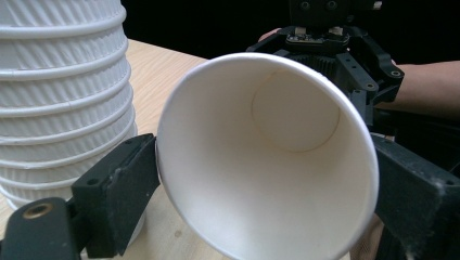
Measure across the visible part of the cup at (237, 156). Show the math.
Physical size: about 7.3 cm
Opposite edges: (158, 156), (375, 156)
Size in pixels = 375 - 158 = 217 px
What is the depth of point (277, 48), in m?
0.203
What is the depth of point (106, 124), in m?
0.119
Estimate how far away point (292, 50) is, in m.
0.194
